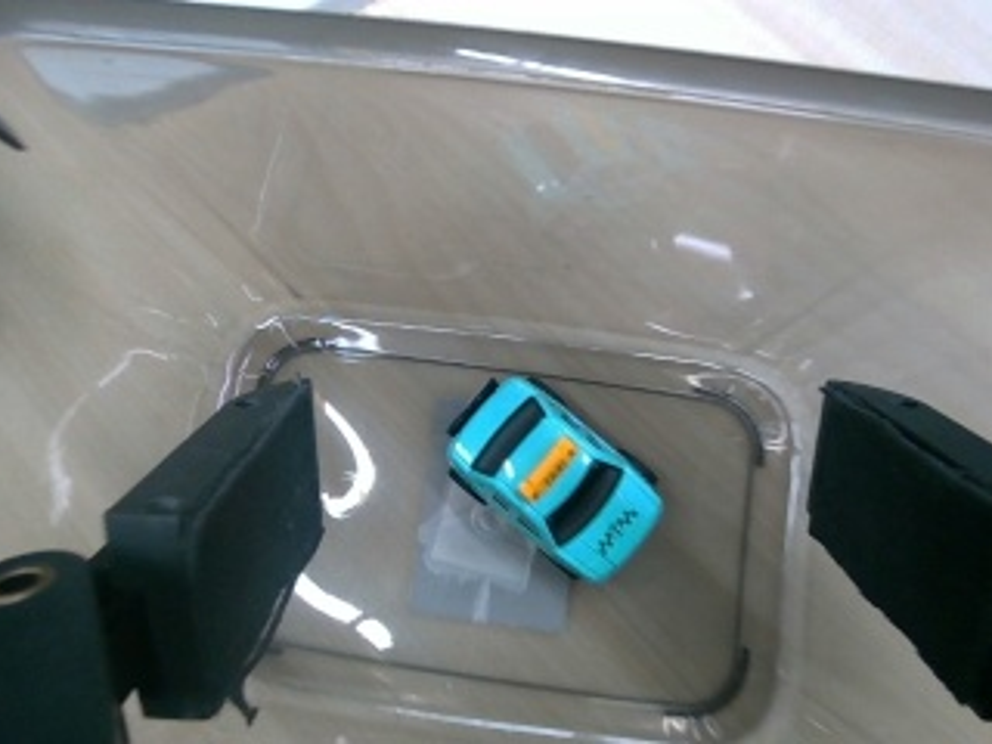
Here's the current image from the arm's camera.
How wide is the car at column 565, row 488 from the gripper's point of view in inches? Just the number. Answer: 1.4
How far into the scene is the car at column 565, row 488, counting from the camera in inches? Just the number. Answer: 7.4
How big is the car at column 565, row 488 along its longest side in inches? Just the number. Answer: 2.6
